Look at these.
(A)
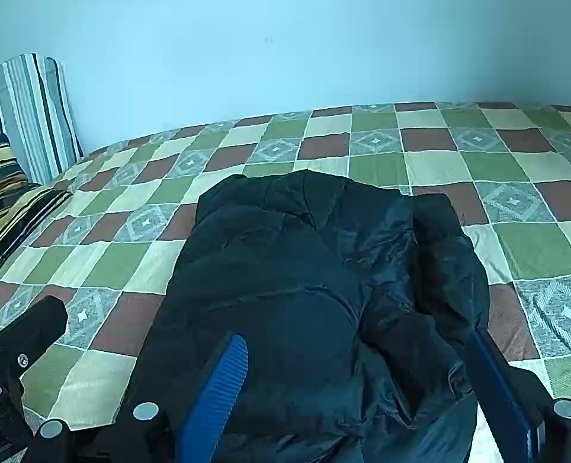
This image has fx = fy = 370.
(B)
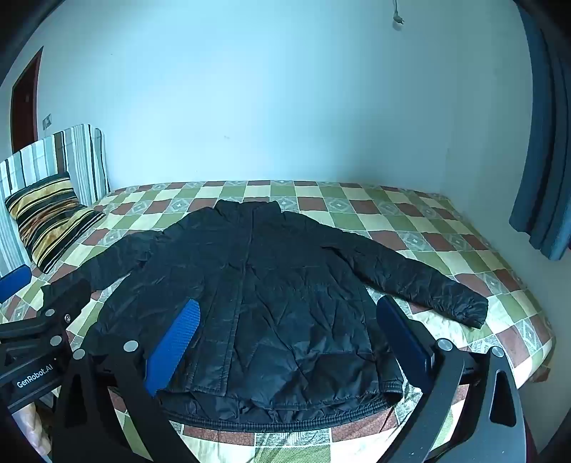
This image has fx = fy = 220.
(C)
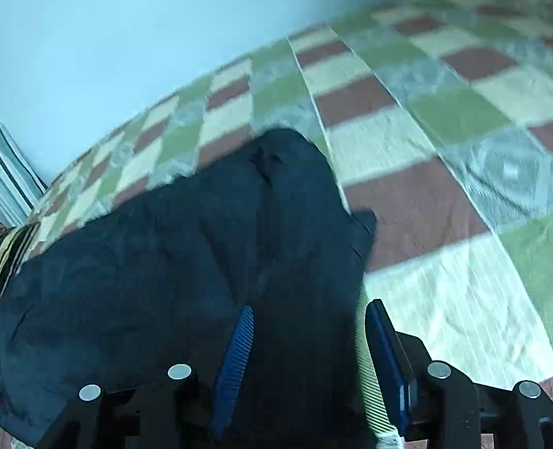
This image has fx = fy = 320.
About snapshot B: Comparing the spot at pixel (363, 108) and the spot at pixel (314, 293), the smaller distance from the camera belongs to the spot at pixel (314, 293).
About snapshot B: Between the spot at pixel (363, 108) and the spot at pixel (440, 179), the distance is 0.536 m.
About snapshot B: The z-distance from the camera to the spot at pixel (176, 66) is 0.648 m.
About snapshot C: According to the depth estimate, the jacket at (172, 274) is 0.268 m from the camera.
